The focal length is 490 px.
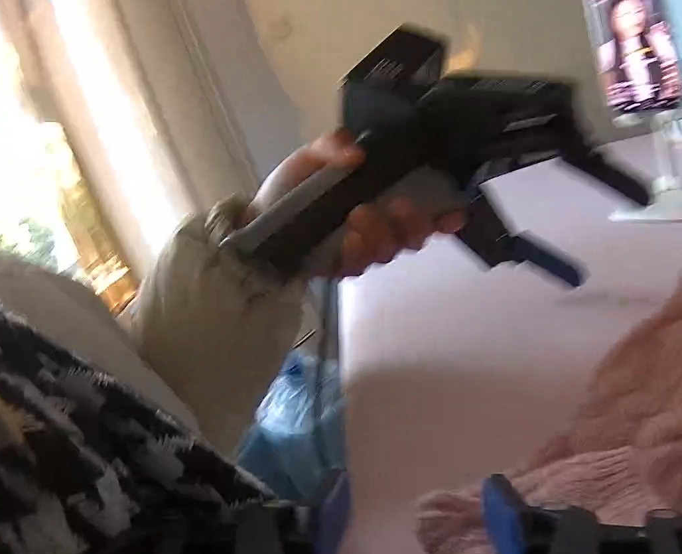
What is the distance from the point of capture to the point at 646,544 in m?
0.063

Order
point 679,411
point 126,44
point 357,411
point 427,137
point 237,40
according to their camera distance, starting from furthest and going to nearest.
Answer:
point 237,40 → point 126,44 → point 357,411 → point 427,137 → point 679,411

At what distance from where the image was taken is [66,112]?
201.7cm

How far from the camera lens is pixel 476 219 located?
1.013ft

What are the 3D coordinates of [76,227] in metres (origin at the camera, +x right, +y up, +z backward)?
(-1.237, 0.273, -2.081)

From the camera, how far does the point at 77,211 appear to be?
208.5 cm

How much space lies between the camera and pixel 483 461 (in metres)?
0.219

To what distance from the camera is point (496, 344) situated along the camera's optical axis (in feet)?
1.018

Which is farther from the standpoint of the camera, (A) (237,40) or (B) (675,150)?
(A) (237,40)

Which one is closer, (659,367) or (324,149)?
(659,367)

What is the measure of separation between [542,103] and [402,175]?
0.087 metres

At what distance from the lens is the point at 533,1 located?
5.363ft

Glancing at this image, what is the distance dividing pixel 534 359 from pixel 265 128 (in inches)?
75.66

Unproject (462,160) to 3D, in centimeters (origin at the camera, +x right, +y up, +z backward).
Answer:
(6.3, 6.5, -25.9)

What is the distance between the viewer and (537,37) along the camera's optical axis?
1688mm

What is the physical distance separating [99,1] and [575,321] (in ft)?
6.766

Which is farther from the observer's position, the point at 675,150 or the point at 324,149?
the point at 675,150

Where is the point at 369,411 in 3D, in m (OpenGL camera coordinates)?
(0.017, -0.084, -0.305)

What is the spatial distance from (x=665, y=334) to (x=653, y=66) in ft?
0.966

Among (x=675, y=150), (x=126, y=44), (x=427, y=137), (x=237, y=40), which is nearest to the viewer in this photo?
(x=427, y=137)

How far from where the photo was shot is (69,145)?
2.064 meters

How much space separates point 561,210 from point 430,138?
303 mm

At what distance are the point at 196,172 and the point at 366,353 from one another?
1639 mm
